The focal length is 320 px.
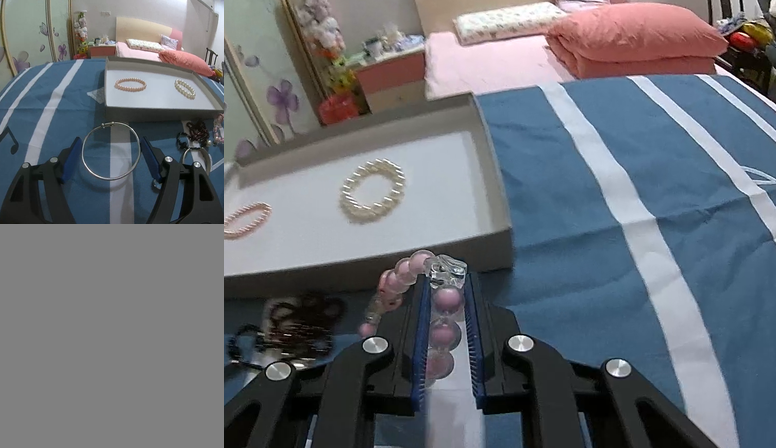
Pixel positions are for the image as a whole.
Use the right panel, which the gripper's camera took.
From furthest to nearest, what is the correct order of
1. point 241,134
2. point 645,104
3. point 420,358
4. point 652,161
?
point 241,134, point 645,104, point 652,161, point 420,358

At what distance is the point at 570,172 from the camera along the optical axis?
0.844 ft

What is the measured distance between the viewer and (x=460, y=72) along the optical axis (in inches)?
50.62

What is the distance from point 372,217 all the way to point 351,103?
1.896 meters

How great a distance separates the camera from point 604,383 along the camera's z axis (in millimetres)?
68

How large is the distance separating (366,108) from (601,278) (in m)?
2.146

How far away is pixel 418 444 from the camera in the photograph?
5.05 inches

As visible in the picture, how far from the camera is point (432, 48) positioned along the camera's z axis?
1.631m

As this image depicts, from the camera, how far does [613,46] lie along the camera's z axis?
3.106 feet

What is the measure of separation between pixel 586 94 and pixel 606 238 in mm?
225

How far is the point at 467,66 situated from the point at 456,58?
14.5cm

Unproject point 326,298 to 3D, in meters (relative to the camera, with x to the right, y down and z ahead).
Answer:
(-0.116, 0.053, 0.190)

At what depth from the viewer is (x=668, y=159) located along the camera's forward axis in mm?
256

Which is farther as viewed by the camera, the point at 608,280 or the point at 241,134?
the point at 241,134

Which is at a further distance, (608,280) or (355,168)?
(355,168)

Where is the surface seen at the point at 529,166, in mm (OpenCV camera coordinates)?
(26, -49, 269)

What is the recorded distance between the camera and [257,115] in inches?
48.19

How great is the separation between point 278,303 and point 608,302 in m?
0.226

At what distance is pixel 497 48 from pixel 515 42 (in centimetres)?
11.2

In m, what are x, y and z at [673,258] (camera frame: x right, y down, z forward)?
(0.115, 0.024, 0.187)

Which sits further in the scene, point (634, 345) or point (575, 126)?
point (575, 126)

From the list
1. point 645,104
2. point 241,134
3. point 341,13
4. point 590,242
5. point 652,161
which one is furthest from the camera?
point 341,13

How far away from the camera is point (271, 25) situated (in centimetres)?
129.9
